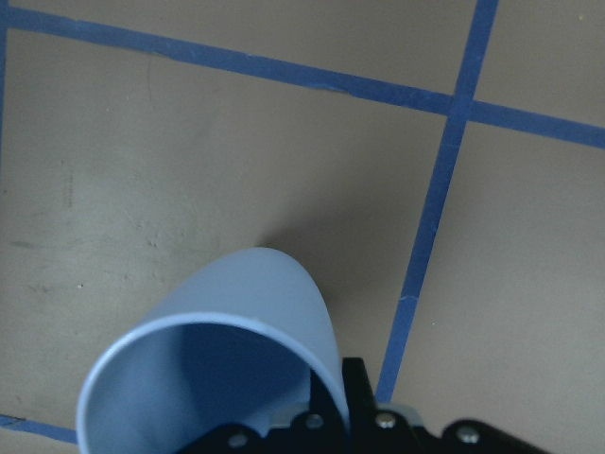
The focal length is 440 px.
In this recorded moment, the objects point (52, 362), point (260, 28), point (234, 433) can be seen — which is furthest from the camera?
point (52, 362)

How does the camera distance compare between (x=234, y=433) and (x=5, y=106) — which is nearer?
(x=234, y=433)

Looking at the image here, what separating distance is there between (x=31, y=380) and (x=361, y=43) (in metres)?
0.271

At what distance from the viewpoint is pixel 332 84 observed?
216mm

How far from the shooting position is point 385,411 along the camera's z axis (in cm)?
11.6

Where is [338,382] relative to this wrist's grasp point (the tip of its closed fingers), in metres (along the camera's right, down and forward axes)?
(-0.002, -0.014, -0.033)

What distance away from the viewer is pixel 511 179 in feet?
0.726

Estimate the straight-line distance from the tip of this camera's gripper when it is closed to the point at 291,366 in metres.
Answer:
0.049

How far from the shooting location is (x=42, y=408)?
268 mm

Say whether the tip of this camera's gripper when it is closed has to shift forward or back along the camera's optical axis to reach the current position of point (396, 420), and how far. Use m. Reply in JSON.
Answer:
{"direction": "back", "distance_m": 0.047}

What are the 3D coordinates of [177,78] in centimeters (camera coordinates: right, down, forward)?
(-6.6, -7.3, 21.9)

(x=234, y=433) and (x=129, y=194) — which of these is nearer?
(x=234, y=433)

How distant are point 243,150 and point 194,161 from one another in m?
0.027

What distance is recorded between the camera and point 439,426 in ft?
0.838

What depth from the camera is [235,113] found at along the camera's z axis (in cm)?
22.1

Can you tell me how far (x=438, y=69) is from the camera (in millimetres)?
212

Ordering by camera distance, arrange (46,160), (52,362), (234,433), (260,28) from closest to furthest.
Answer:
1. (234,433)
2. (260,28)
3. (46,160)
4. (52,362)

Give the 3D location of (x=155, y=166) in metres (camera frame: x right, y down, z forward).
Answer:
(-0.080, -0.030, 0.230)

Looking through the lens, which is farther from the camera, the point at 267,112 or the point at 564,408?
the point at 564,408

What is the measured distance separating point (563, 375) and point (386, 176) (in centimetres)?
15.2

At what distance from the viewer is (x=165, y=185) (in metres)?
0.232

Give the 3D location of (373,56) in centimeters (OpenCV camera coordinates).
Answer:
(3.2, -8.1, 21.2)

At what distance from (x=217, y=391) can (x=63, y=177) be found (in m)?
0.142

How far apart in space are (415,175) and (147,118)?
0.140 metres

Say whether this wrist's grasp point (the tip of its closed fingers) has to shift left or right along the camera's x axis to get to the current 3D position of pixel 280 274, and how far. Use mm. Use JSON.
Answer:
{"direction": "left", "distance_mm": 22}

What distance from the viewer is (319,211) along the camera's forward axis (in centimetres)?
23.1

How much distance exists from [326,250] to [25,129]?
0.171 m
